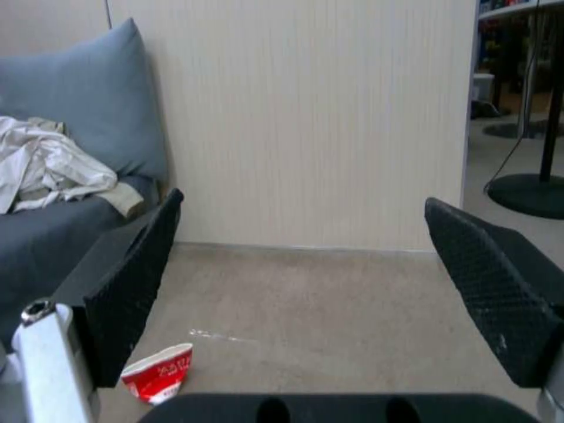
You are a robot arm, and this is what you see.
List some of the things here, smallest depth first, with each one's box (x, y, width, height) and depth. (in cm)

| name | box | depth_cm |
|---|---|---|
| red paper cup | [121, 343, 72, 62] | 66.1 |
| white crumpled cloth | [0, 116, 118, 98] | 93.5 |
| blue-gray pillow | [0, 18, 167, 162] | 102.1 |
| dark gray sofa | [0, 19, 167, 327] | 102.3 |

